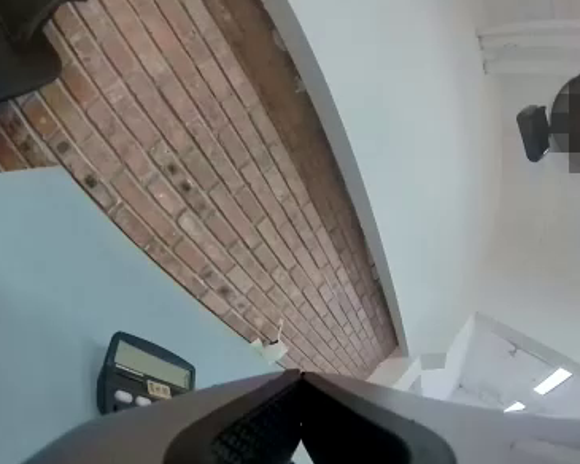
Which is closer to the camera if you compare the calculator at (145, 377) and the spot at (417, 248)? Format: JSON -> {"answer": "calculator at (145, 377)"}
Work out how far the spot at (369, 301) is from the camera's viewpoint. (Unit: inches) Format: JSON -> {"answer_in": 50.6}
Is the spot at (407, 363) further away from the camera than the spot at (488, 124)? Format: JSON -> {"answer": true}
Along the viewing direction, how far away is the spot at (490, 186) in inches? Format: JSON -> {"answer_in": 60.4}
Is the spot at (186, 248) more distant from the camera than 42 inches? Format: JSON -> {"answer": false}
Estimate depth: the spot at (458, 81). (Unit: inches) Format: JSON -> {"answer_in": 38.5}
